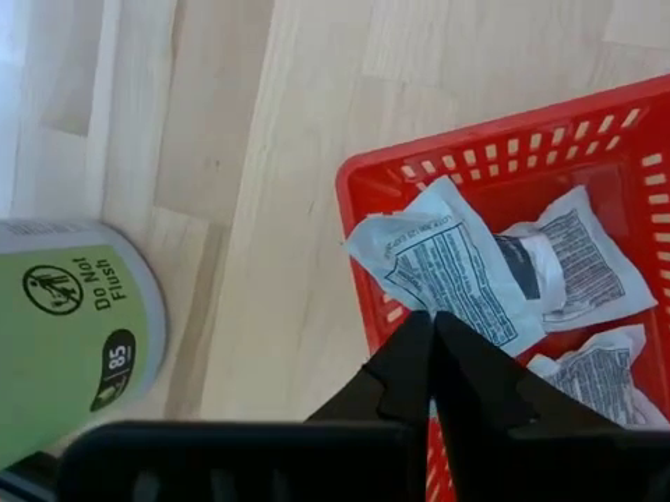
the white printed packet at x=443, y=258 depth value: 0.12 m
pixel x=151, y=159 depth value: 0.24 m
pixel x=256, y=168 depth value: 0.22 m
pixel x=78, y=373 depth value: 0.20 m
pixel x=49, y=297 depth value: 0.19 m
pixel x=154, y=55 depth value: 0.23 m
